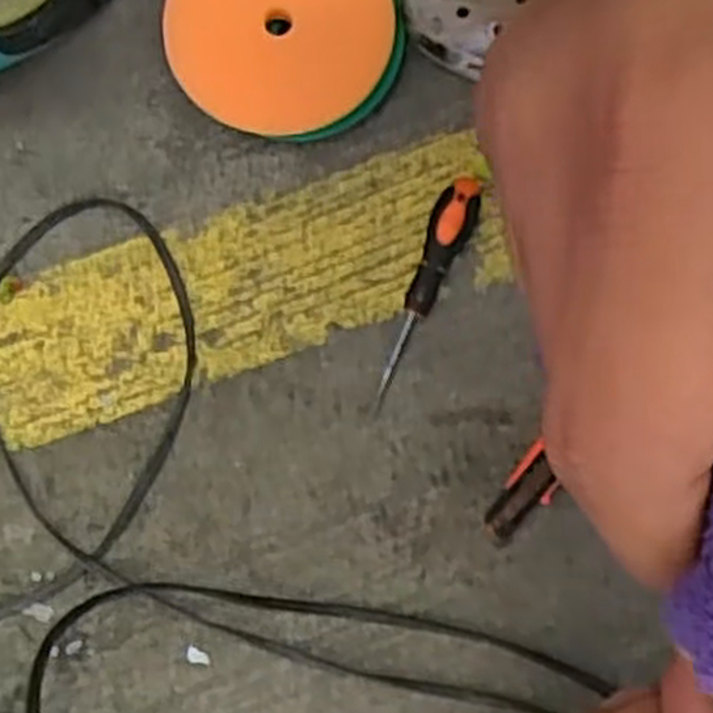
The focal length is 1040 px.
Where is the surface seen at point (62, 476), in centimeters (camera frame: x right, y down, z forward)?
(-18.7, 7.6, 65.4)

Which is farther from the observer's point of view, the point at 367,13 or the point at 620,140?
the point at 367,13

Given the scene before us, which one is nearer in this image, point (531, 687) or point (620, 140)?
point (620, 140)

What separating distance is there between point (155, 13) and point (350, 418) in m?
0.299

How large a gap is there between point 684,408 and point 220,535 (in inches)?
21.85

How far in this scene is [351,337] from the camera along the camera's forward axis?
67.6cm

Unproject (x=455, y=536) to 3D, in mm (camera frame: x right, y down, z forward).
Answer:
(62, 113, 666)

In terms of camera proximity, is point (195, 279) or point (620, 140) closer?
point (620, 140)

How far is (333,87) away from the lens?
0.651 meters

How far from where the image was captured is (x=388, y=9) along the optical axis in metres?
0.653

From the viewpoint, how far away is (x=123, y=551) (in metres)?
0.653

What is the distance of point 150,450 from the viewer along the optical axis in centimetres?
65.9

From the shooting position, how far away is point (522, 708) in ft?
2.178

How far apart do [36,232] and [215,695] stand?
314 millimetres

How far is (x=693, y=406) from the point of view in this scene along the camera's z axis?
5.05 inches

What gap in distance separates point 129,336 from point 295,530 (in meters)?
0.164

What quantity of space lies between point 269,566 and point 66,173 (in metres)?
0.285

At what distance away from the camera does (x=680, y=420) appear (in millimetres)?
129

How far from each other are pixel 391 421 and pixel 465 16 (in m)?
0.260

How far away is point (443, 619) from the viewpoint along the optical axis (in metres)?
0.667

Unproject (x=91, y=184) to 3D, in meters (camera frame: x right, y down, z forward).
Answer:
(-0.173, -0.112, 0.666)
